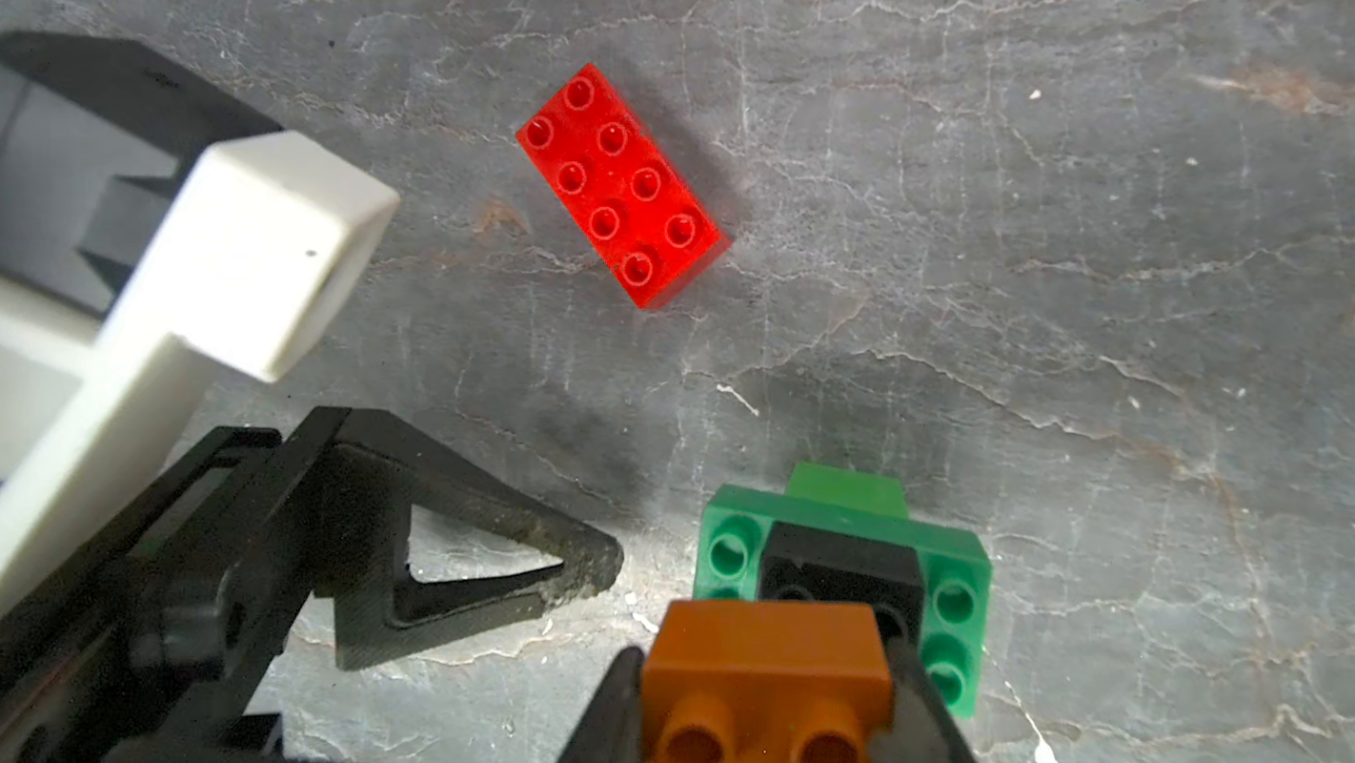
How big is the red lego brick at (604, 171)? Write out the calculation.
True size ≈ 6.6 cm
Edge pixels: (550, 100), (690, 281)
Apparent size = √((690 - 550)² + (281 - 100)²) = 229 px
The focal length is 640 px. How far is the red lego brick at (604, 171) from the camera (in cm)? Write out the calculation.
Depth = focal length · true size / apparent size = 640 · 6.6 / 229 = 18.4 cm
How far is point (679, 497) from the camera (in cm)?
20.5
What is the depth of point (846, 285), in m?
0.198
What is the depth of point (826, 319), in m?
0.198
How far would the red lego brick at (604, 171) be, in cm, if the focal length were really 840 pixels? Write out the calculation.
Depth = focal length · true size / apparent size = 840 · 6.6 / 229 = 24.2 cm
